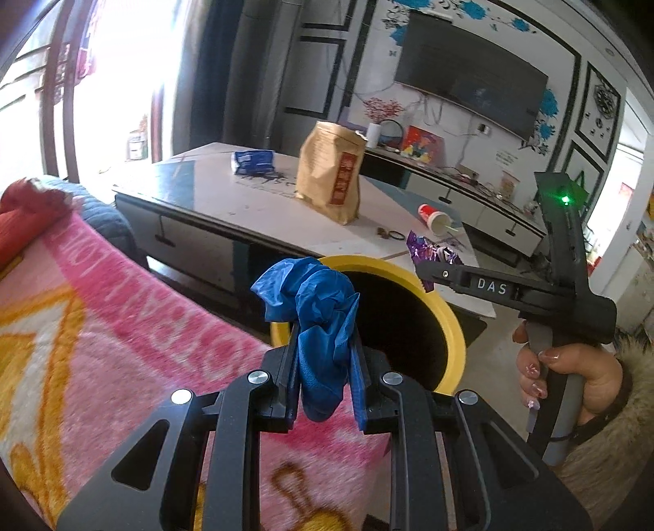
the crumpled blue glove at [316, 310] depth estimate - 0.106 m
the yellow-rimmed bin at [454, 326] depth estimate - 0.334 m
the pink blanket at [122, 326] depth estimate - 0.170 m
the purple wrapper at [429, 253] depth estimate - 0.222 m
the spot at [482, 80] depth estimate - 1.256 m
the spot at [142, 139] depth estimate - 1.872 m
